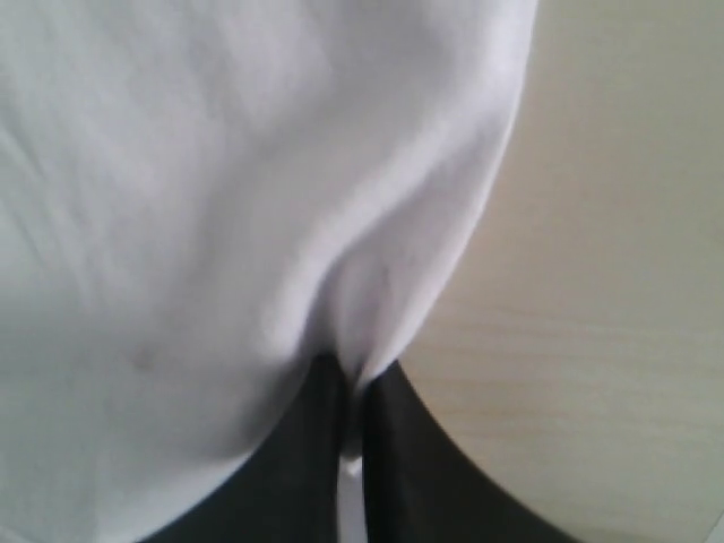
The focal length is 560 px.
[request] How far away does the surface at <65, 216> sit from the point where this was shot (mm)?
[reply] 111
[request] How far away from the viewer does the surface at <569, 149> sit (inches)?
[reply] 3.7
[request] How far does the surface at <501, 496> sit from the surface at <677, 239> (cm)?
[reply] 6.0
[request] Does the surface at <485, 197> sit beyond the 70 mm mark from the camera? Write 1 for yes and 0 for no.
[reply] 1
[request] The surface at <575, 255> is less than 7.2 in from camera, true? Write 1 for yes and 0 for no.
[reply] 1
